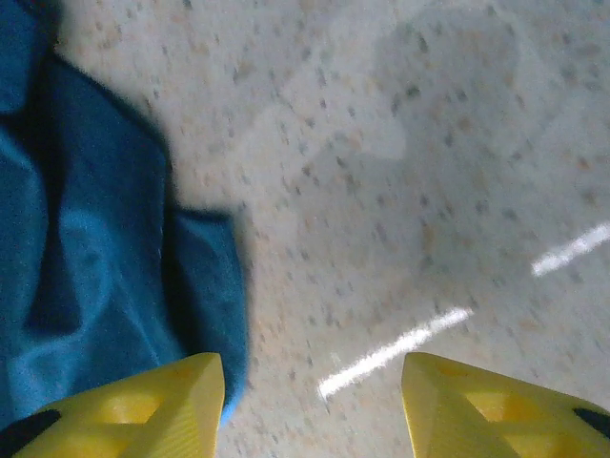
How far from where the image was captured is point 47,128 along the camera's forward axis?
0.115 meters

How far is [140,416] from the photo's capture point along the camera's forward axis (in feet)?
0.238

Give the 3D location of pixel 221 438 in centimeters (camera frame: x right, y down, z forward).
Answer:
(-3.7, 9.0, 16.1)

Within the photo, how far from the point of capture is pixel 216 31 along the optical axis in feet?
0.323

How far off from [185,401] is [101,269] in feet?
0.260

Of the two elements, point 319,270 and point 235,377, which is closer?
point 319,270

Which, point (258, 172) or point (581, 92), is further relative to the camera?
point (258, 172)

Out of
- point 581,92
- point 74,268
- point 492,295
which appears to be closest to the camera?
point 581,92

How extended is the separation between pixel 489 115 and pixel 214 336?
109mm

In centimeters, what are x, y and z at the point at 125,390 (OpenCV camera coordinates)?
(-3.5, 3.0, 7.1)

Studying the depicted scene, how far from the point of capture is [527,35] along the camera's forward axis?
0.259 ft

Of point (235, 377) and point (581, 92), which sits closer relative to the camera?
point (581, 92)

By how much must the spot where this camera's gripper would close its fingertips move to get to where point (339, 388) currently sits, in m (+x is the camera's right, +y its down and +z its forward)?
(0.010, 0.020, 0.038)

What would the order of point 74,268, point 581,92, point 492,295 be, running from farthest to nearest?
point 74,268 → point 492,295 → point 581,92

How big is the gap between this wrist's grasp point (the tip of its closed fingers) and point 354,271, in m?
0.033

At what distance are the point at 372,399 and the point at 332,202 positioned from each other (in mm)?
71

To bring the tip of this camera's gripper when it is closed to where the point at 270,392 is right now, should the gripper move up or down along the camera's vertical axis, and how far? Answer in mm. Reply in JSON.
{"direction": "down", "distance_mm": 26}

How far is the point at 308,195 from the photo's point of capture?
0.353 ft

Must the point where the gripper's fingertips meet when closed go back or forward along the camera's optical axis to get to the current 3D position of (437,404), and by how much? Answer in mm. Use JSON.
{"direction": "back", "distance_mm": 23}

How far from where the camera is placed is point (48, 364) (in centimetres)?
14.6

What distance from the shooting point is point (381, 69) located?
9.0cm

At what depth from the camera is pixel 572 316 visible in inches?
3.84

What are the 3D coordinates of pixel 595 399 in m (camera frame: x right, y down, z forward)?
(0.081, 0.047, 0.104)

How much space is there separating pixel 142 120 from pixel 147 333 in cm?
7.2

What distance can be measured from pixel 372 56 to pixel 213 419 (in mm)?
94

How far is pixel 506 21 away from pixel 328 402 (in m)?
0.125

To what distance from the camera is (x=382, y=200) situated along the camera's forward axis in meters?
0.102
